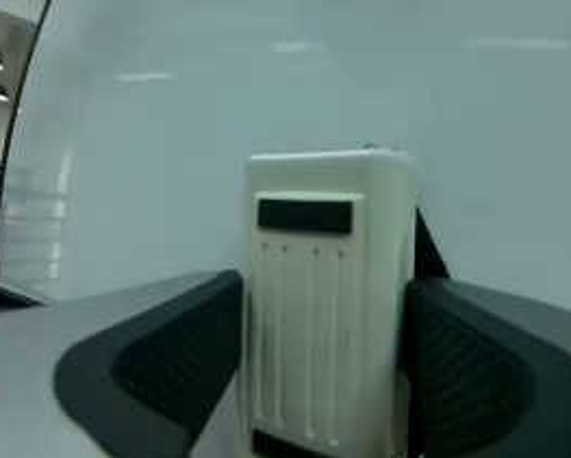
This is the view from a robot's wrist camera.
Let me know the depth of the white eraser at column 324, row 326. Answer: It's roughly 100 mm from the lens.
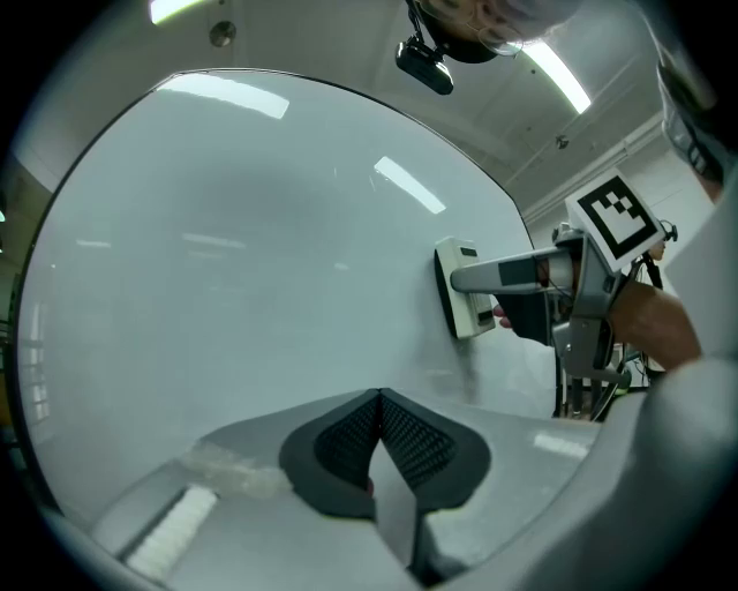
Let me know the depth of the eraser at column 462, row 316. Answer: It's roughly 166 mm from the lens.
